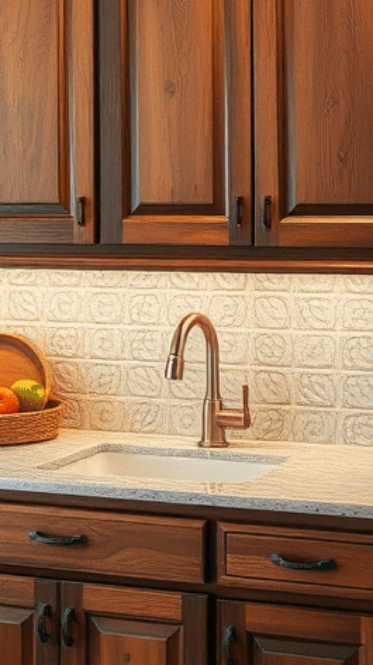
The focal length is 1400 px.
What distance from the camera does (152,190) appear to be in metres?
3.43

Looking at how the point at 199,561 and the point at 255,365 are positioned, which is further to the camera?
the point at 255,365

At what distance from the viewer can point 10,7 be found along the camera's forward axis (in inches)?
138

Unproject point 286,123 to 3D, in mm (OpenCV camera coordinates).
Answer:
(238, -496, 3303)

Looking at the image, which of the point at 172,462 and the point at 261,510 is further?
the point at 172,462

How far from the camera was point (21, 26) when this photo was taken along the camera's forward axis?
11.5 feet

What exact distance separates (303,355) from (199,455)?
1.24 feet

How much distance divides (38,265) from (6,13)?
66cm

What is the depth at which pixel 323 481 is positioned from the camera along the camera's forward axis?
3229 millimetres

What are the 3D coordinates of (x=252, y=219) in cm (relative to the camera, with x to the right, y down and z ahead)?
(16, -27, 335)

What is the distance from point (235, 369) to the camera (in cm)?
378

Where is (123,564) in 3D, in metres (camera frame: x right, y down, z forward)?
(-0.15, 0.52, 3.25)

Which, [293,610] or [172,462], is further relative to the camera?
[172,462]

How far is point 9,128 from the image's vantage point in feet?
11.7

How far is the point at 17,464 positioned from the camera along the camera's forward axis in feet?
11.3

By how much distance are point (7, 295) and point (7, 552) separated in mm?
899

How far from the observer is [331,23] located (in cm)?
323

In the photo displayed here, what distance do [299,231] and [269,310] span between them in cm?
45

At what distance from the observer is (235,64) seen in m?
3.31

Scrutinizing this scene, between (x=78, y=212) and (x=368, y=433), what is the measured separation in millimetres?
938

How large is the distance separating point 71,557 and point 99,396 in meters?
0.72
